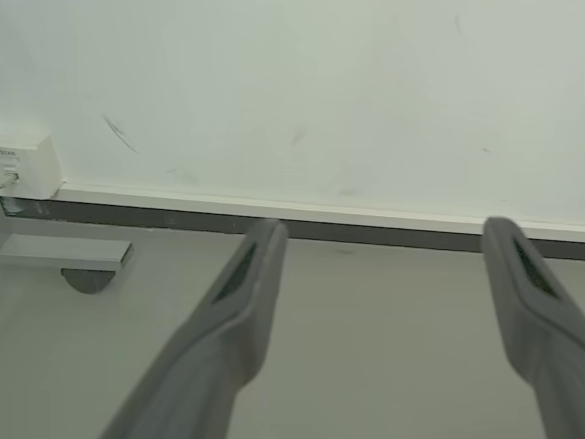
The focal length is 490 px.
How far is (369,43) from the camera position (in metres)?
0.63

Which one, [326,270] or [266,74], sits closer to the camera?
[266,74]

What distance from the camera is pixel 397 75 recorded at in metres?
0.65

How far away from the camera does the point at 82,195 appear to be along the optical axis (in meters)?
0.83

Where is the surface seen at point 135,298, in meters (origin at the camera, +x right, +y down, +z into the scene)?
(-0.218, 0.111, 0.744)

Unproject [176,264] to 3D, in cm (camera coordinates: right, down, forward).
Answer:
(-17.6, 6.9, 79.8)

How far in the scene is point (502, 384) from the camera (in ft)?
2.01

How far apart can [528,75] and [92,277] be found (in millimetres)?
664

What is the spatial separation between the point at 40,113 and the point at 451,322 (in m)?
0.67

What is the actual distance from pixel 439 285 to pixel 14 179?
65.6 cm

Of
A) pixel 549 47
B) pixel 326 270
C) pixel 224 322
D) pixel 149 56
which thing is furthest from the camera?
pixel 326 270

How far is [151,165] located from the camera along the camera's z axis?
0.79 m

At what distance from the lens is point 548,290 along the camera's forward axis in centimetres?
8.1

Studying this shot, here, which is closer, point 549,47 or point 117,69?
point 549,47

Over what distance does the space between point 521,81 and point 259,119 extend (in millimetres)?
372

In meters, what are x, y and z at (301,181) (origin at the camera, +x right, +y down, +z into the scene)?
(0.016, -0.060, 0.775)

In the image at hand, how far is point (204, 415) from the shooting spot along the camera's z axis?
0.240 feet

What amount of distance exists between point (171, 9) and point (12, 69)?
0.25 meters

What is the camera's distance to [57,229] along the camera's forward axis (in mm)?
844

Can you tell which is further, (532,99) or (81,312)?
(81,312)

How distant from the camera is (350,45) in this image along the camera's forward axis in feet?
2.07

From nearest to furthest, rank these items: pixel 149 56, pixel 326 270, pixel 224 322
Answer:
pixel 224 322 → pixel 149 56 → pixel 326 270

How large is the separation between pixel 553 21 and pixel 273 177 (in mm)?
455
